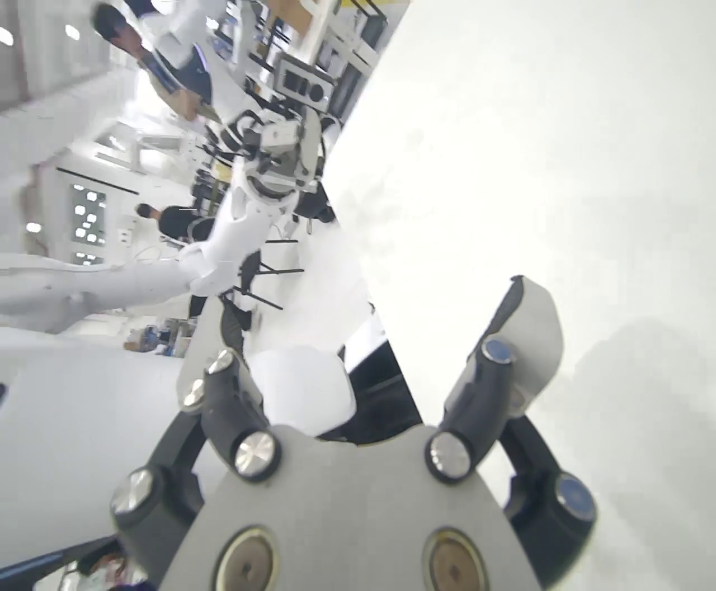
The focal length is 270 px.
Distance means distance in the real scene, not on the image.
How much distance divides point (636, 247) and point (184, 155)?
6156mm

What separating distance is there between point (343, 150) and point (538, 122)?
41.5cm

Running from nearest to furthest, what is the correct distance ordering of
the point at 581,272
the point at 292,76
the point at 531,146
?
the point at 581,272 < the point at 531,146 < the point at 292,76

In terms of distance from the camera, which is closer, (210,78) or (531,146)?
(531,146)

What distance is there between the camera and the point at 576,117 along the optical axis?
0.700ft

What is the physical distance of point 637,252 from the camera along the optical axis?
0.168 metres

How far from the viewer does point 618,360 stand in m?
0.163

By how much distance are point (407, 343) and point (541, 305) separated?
23.1 centimetres

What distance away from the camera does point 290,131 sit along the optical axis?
21.5cm

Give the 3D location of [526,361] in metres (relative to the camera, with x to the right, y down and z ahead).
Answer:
(0.046, 0.023, 0.071)

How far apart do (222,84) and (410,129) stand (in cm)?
158.4

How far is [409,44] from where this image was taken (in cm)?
44.2

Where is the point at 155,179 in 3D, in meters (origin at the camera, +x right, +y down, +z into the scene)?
(-3.738, -1.853, 4.475)

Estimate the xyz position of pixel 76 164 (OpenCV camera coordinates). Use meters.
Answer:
(-4.602, -1.884, 3.949)

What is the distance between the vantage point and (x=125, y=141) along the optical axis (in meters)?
4.261

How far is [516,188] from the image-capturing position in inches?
9.48

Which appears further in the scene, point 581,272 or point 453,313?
point 453,313

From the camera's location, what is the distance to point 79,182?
3982mm

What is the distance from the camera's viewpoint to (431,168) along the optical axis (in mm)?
336

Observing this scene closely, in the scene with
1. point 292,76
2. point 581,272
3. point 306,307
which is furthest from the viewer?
point 306,307

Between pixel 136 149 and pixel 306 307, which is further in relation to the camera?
pixel 136 149

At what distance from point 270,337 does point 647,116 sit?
2.972 meters

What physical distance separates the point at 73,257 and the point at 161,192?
5.802 ft
